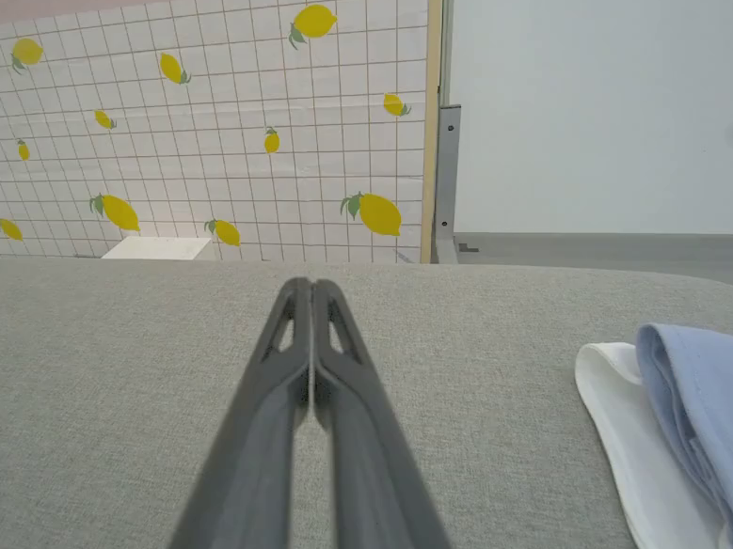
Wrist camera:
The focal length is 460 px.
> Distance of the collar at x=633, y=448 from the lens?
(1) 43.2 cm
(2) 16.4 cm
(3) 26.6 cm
(3) 26.6 cm
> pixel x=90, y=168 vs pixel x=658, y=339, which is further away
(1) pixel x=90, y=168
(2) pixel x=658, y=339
(1) pixel x=90, y=168
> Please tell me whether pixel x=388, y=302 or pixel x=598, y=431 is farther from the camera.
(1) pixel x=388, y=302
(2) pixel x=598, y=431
(1) pixel x=388, y=302
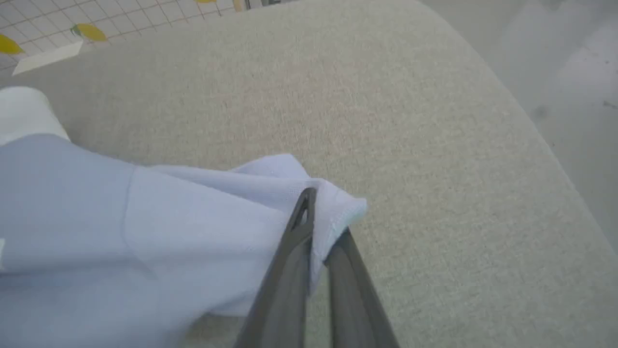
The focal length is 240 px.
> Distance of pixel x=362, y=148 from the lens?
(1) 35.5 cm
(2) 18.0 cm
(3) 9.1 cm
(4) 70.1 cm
(2) 18.0 cm
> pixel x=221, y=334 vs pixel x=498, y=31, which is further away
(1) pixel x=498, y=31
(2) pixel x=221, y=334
(1) pixel x=498, y=31
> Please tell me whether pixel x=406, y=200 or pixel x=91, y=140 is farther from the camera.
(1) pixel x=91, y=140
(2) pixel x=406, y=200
(1) pixel x=91, y=140
